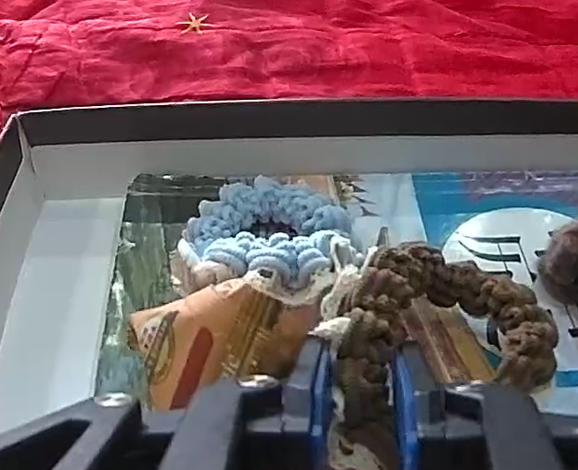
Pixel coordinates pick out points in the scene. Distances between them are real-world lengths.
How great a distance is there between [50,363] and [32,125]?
9.0 centimetres

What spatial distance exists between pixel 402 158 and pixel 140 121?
9.9 cm

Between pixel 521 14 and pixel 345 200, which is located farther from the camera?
pixel 521 14

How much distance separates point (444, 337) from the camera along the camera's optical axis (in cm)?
18.3

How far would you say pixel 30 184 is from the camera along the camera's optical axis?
232 mm

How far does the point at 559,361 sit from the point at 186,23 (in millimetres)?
261

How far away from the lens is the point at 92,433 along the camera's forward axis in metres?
0.088

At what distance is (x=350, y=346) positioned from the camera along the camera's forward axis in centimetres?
14.5

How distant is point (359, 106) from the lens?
9.25 inches

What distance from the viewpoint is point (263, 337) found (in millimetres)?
157

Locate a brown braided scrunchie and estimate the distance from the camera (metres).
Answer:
[451,292], 0.176 metres

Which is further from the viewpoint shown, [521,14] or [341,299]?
[521,14]

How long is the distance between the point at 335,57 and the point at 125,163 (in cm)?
13.4

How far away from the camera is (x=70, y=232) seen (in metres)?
0.230

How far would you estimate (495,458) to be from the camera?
80mm

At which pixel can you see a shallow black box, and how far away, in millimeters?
(389, 116), 237 millimeters

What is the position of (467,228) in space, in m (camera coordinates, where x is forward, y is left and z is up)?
(0.228, -0.063, 0.002)

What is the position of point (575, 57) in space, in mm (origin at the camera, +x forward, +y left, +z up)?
(339, -162, 100)

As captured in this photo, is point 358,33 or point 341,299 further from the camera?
point 358,33

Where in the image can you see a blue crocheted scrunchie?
(265, 231)
